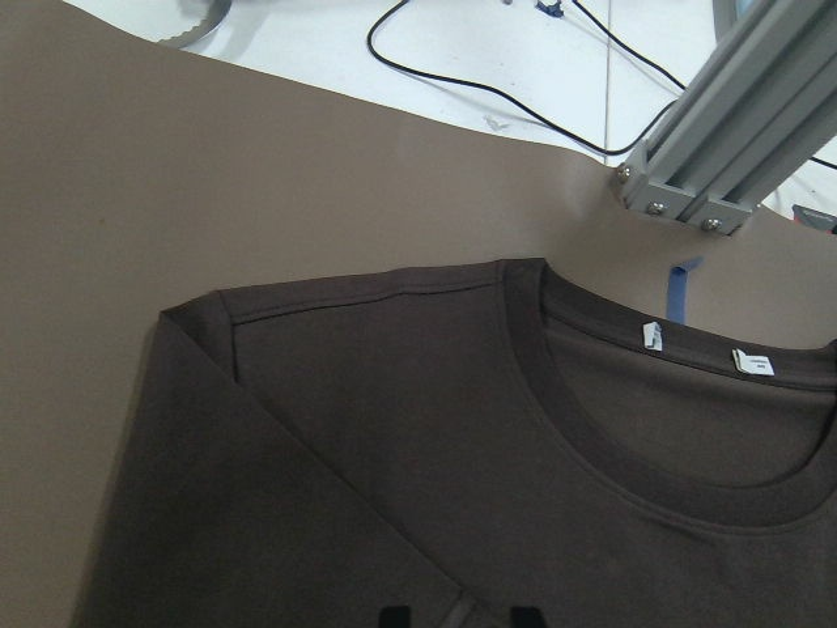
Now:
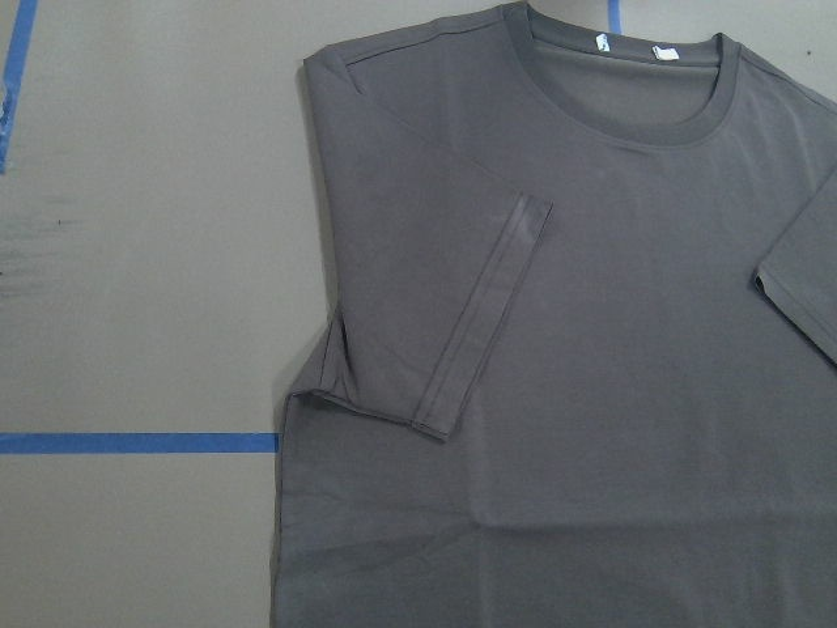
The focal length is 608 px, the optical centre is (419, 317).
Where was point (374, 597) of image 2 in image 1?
out of view
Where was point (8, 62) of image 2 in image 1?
out of view
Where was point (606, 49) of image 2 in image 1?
[657, 346]
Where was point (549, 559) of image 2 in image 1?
out of view
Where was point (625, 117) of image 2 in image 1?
[673, 464]
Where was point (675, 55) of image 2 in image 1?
[768, 367]
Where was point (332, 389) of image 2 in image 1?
out of view
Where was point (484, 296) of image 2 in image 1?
out of view
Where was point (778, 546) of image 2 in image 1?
out of view
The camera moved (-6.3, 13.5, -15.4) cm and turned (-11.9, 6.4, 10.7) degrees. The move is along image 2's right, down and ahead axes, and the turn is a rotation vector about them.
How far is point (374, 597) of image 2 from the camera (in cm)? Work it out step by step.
In image 1: out of view, so can't triangulate
Depth ≈ 30.7 cm
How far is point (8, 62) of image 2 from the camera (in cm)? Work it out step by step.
In image 1: out of view, so can't triangulate
Depth ≈ 34.9 cm
